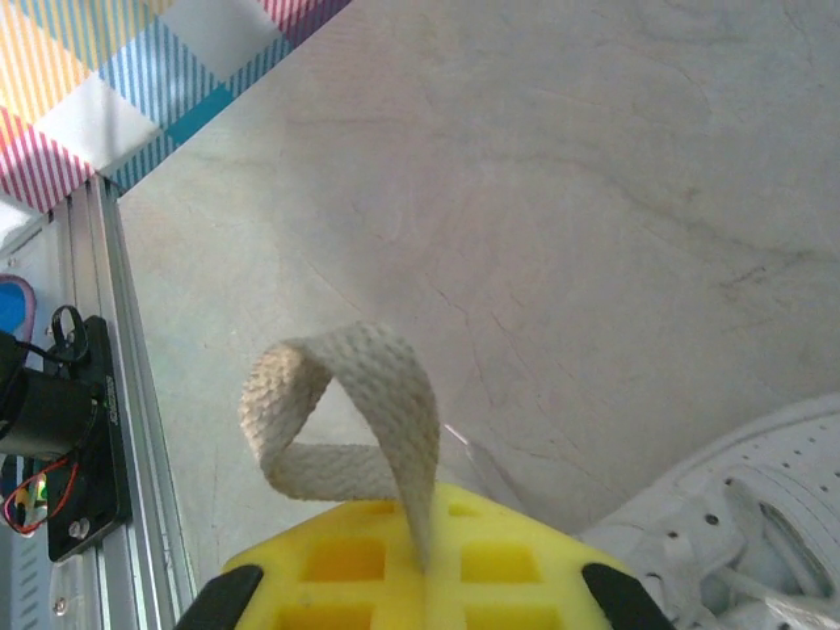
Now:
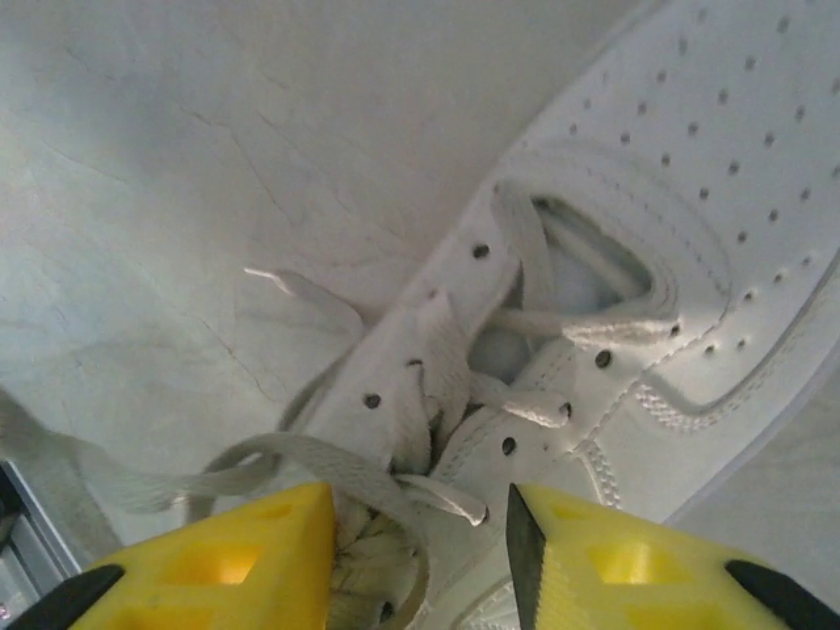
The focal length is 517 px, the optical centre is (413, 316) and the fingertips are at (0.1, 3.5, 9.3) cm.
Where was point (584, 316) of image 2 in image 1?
[782, 595]
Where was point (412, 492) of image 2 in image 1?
out of view
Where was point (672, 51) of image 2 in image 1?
out of view
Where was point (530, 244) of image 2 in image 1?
[754, 532]
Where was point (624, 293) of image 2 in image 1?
[808, 590]
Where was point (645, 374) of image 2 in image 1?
out of view
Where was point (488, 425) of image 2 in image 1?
out of view
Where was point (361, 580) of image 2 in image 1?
out of view
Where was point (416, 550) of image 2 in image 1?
out of view
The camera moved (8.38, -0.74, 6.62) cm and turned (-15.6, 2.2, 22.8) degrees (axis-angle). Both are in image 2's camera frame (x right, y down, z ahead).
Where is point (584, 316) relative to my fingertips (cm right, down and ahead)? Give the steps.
Match in image 1: (782, 595)
Lens distortion: small
With the camera's turn undone = (782, 595) rotated by (15.6, -2.2, -22.8) degrees = (777, 291)
Shift in x = 777 - 584 = 193 px
Pixels from centre = 777 - 413 = 364 px
Depth = (focal length * move right - pixels from centre * move ahead) / shift = (517 * 8.38 - 364 * 6.62) / 193 = (4332.46 - 2409.68) / 193 = 1922.78 / 193 = 10.0 cm
Right of the camera = (x - centre x) * depth / focal length = (584 - 413) * 10.0 / 517 = 3.3 cm
Down from the camera = (y - centre y) * depth / focal length = (316 - 316) * 10.0 / 517 = 0.0 cm
From the fingertips = (right, down, depth) - fingertips = (3.3, 0.0, 10.0) - (0.1, 3.5, 9.3) = (3.2, -3.5, 0.7) cm
Would closing now pinch that exact spot? no
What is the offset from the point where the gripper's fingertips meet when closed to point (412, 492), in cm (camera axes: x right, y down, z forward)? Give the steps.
Match in image 1: out of view, so can't triangulate
Depth ~ 9.6 cm
Right of the camera = (x - centre x) * depth / focal length = (412 - 413) * 9.6 / 517 = 0.0 cm
Down from the camera = (y - centre y) * depth / focal length = (492 - 316) * 9.6 / 517 = 3.3 cm
From the fingertips = (right, down, depth) - fingertips = (0.0, 3.3, 9.6) - (0.1, 3.5, 9.3) = (-0.1, -0.2, 0.3) cm
Would closing now pinch that exact spot? yes
